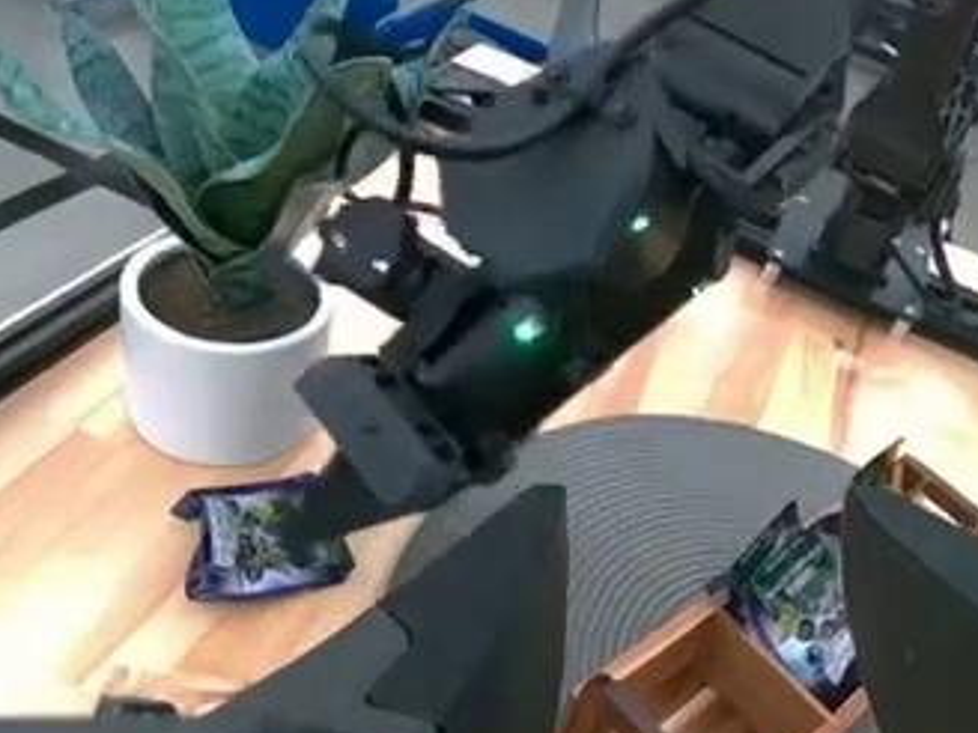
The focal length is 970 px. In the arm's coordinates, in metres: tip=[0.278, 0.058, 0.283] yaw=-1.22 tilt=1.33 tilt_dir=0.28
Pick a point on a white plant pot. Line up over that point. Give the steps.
White plant pot: at (228, 359)
Going straight down, the gripper lands: below the image
Error right in the image ≈ -0.131 m
Error up in the image ≈ 0.271 m
Image right, in the arm's axes = (cos(yaw), sin(yaw)) = (cos(-1.22), sin(-1.22)) = (0.344, -0.939)
Image up, in the arm's axes = (-sin(yaw), cos(yaw)) = (0.939, 0.344)
Move = error right × image right + error up × image up = -0.131 × (0.344, -0.939) + 0.271 × (0.939, 0.344) = (0.209, 0.216) m
Goal = tip + move = (0.278, 0.058) + (0.209, 0.216) = (0.487, 0.274) m
Length of the move = √(0.209² + 0.216²) = 0.301 m
Lined up before the move (within 0.02 m)? 0.301 ≥ 0.02, so no
